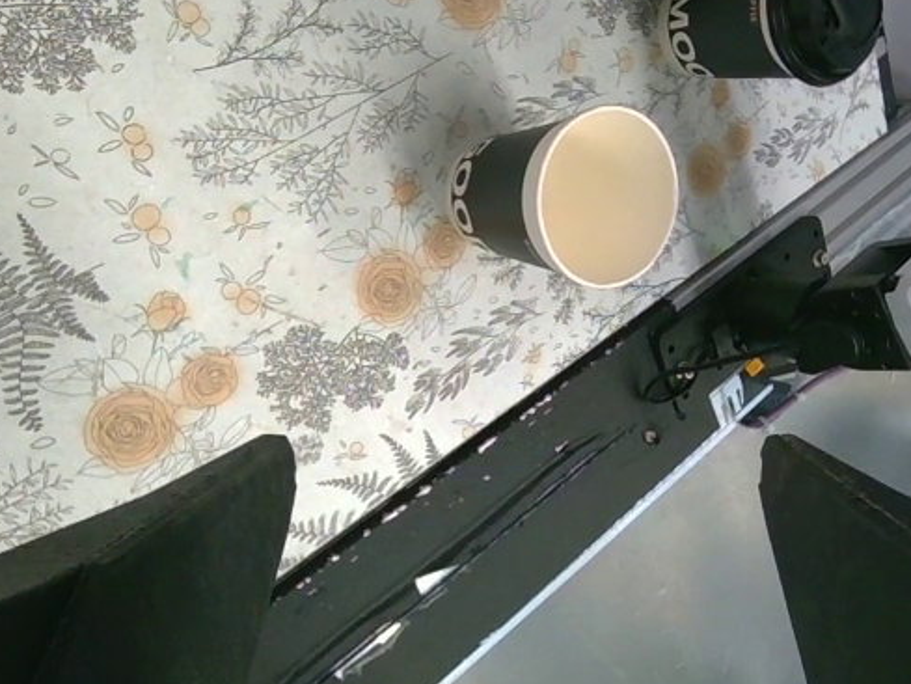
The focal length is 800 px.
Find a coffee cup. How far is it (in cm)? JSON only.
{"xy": [563, 187], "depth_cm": 37.9}
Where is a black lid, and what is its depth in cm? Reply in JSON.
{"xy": [826, 13], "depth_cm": 44.6}
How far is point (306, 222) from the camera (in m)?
0.409
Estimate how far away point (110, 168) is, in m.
0.352
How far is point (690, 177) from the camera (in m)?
0.570
